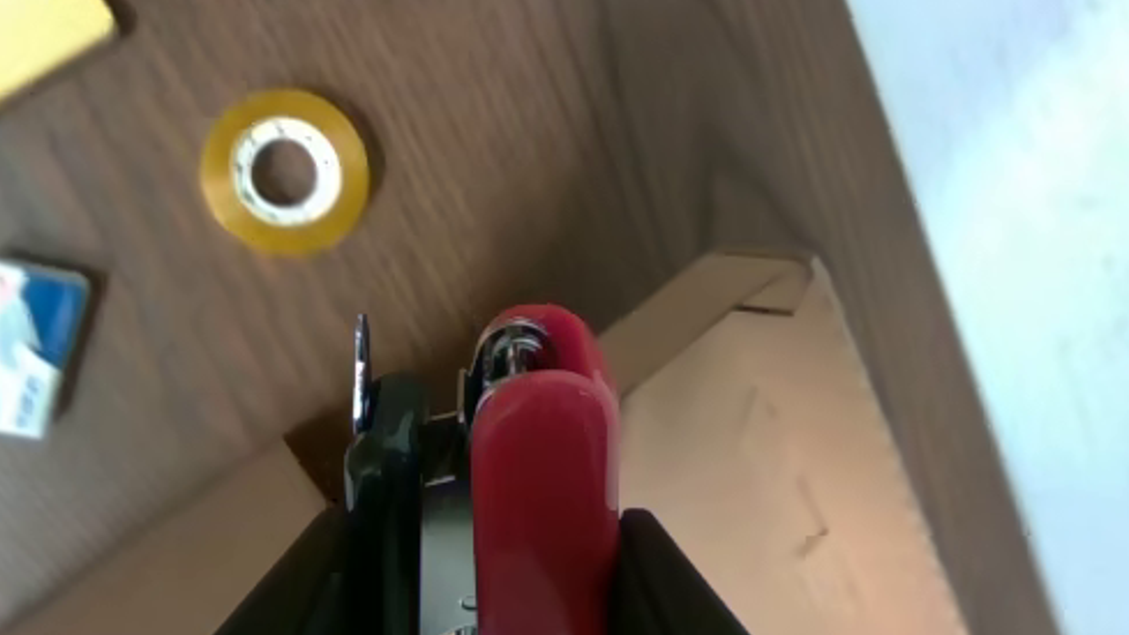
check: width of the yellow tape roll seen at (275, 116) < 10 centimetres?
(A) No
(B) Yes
(B)
